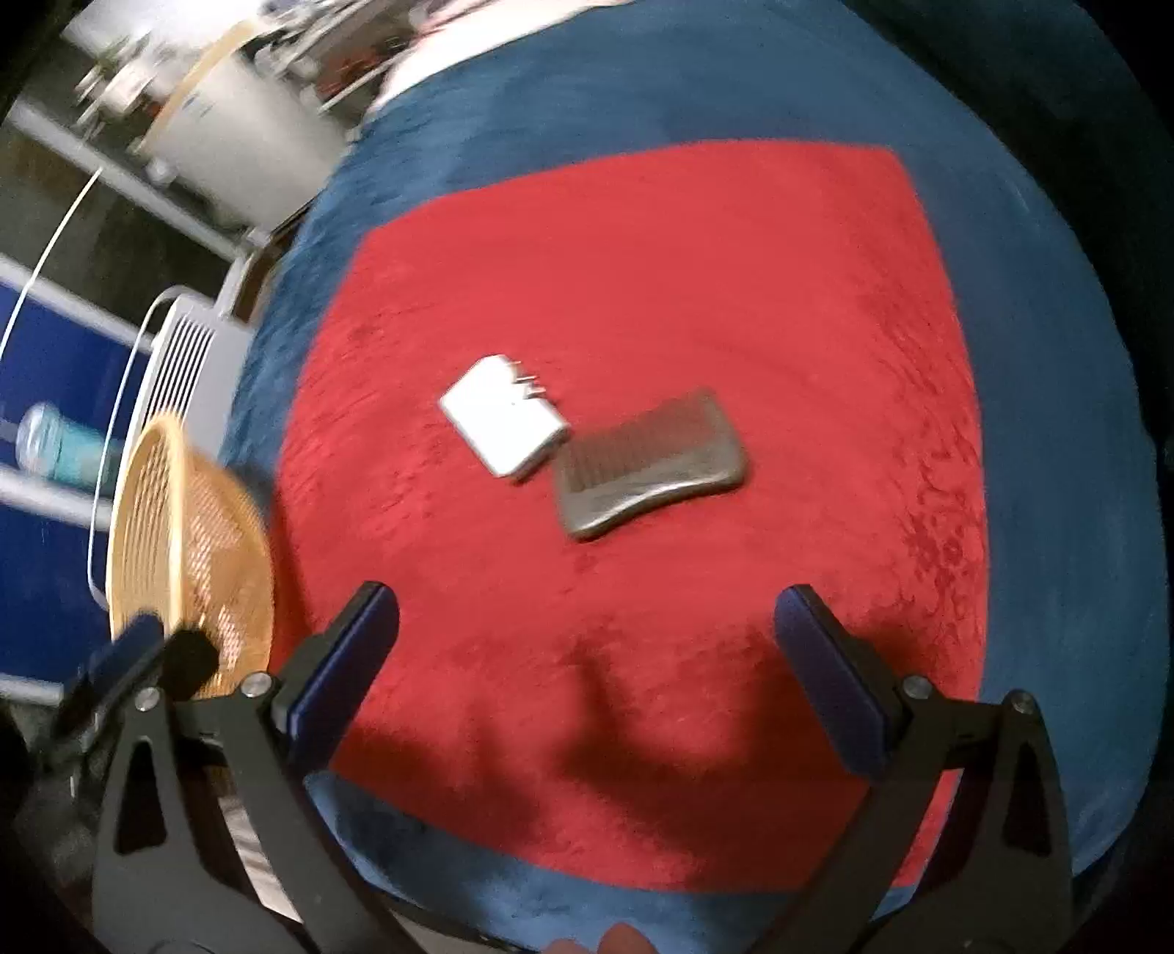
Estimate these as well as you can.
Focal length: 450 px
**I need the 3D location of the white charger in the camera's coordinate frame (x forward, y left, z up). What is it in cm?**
[23.1, 3.9, 2.2]

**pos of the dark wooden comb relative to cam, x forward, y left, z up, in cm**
[20.8, -3.3, 0.2]

